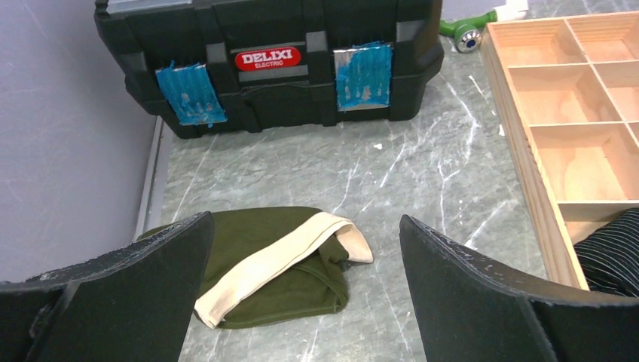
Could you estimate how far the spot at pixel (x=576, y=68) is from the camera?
45.3 centimetres
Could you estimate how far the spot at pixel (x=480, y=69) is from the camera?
53.6 centimetres
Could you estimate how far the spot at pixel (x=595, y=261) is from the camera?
30.8 centimetres
